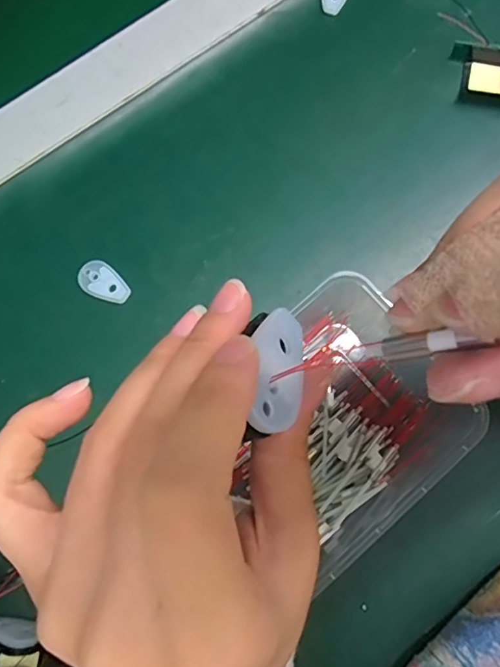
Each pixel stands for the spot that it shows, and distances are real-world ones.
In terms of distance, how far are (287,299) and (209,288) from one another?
0.169ft

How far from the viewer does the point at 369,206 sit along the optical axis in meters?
0.333

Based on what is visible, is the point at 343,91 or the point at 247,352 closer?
the point at 247,352

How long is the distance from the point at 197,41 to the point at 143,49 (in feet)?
0.126

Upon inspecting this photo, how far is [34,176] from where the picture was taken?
0.352 metres

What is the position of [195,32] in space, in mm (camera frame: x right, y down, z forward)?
(-38, -211, 353)

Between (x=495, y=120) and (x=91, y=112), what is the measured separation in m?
0.275

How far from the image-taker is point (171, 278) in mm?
338

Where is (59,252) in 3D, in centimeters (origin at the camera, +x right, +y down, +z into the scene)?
(-12.7, -5.4, 34.6)

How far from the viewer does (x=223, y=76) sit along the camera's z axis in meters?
0.353

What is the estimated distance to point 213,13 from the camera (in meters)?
0.355

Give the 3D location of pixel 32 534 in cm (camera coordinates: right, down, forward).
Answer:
(-5.5, 5.0, 13.4)

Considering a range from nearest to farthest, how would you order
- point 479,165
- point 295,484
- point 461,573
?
point 295,484 < point 461,573 < point 479,165

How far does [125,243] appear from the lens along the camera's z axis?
34.2 cm

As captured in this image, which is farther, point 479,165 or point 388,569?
point 479,165

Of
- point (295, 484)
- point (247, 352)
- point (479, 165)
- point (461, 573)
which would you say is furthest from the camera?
point (479, 165)

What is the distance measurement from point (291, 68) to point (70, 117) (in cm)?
15.7

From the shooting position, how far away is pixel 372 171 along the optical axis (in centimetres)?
33.6

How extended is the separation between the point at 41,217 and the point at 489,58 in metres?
0.320

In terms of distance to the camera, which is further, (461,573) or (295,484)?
(461,573)

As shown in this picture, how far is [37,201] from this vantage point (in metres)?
0.350

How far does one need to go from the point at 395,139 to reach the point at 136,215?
182 mm

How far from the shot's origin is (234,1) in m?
0.355
